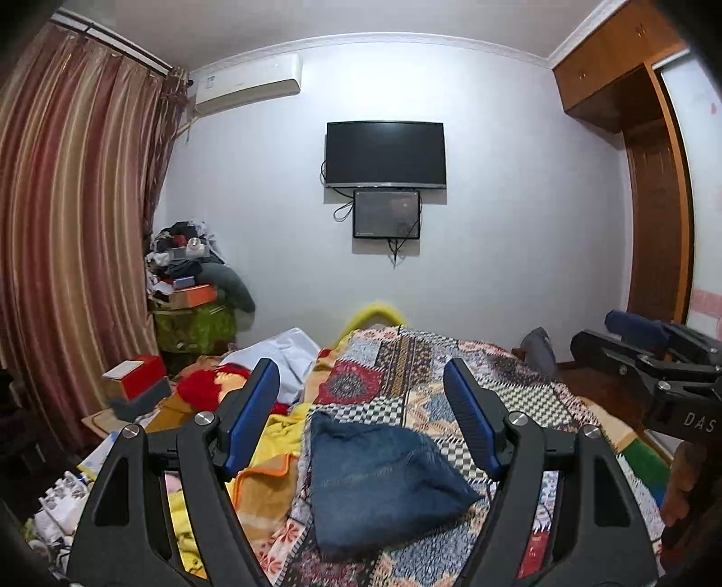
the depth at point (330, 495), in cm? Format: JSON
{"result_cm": 34.7}

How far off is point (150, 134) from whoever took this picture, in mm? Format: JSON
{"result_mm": 1377}

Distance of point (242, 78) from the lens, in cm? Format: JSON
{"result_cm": 144.7}

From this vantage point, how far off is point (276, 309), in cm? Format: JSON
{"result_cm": 187.6}

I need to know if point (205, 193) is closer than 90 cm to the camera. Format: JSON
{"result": false}

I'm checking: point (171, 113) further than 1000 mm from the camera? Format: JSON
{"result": true}

